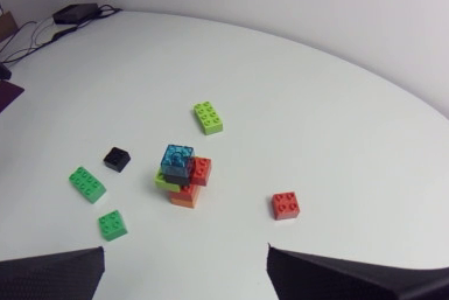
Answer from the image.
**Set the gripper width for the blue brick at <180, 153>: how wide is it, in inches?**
I'd put it at 1.3 in.

